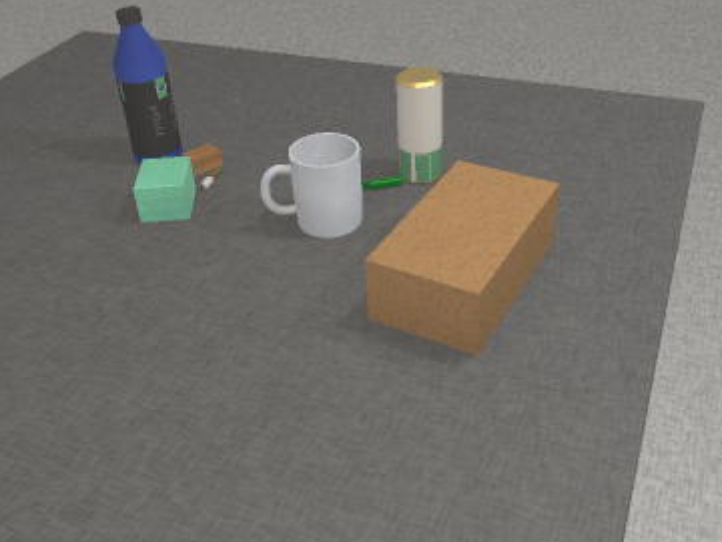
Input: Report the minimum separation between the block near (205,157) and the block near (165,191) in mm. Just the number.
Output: 33
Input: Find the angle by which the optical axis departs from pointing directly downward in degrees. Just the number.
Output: 53
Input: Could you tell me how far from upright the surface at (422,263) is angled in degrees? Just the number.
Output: 89
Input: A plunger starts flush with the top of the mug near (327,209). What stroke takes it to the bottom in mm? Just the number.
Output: 86
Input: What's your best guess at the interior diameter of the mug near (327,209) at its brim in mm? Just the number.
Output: 72
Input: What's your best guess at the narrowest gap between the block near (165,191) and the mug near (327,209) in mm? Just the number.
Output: 97
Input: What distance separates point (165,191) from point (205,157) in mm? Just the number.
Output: 120
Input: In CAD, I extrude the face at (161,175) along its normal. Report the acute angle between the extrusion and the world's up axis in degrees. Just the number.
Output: 1
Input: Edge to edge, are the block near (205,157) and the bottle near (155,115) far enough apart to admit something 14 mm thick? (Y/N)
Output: Y
